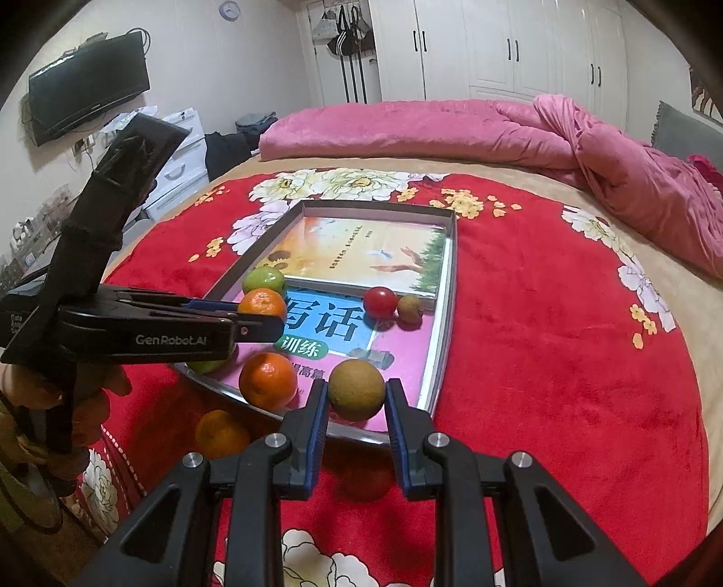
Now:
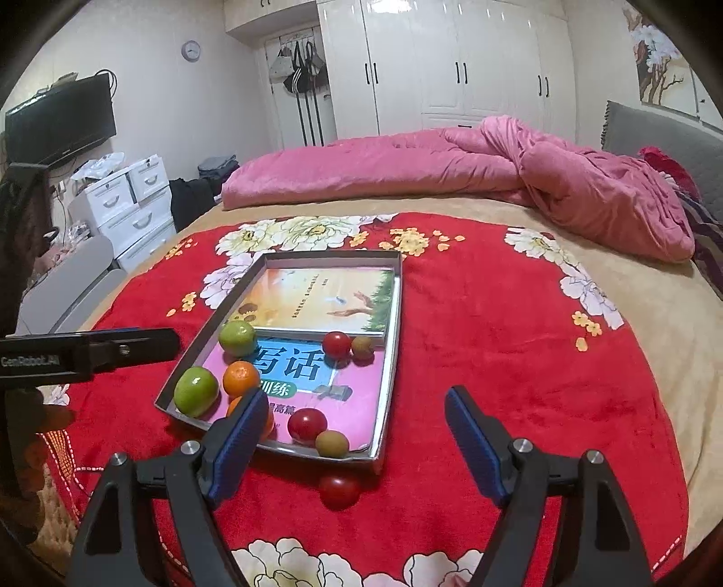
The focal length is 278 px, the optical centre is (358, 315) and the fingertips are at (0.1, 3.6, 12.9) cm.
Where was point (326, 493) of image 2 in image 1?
[350, 481]
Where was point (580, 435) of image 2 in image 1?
[625, 443]
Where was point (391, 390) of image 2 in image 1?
[445, 363]
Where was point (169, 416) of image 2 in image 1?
[177, 373]
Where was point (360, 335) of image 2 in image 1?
[408, 294]
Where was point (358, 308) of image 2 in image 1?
[406, 264]
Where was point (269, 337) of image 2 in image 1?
[301, 288]
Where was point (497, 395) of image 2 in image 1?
[552, 383]
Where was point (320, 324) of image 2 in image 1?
[361, 278]
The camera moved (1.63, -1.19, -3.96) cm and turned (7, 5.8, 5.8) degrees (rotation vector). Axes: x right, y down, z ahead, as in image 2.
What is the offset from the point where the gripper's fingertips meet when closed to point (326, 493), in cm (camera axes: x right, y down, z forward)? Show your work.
In image 1: (350, 481)
Lens distortion: too large to triangulate
Estimated depth ≈ 17.5 cm
Right of the camera ≈ -2.3 cm
Down from the camera ≈ 13.2 cm
Offset = (right, down, depth) - fingertips = (-2.3, 13.2, 17.5) - (0.1, 3.6, 12.9) = (-2.4, 9.6, 4.6) cm
Would the fingertips close on that exact spot? no
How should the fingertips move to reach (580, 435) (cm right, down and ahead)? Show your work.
In image 1: (625, 443)
Lens distortion: too large to triangulate
Estimated depth ≈ 17.1 cm
Right of the camera ≈ 19.9 cm
Down from the camera ≈ 10.8 cm
Offset = (right, down, depth) - fingertips = (19.9, 10.8, 17.1) - (0.1, 3.6, 12.9) = (19.8, 7.2, 4.2) cm
Would the fingertips close on that exact spot? no
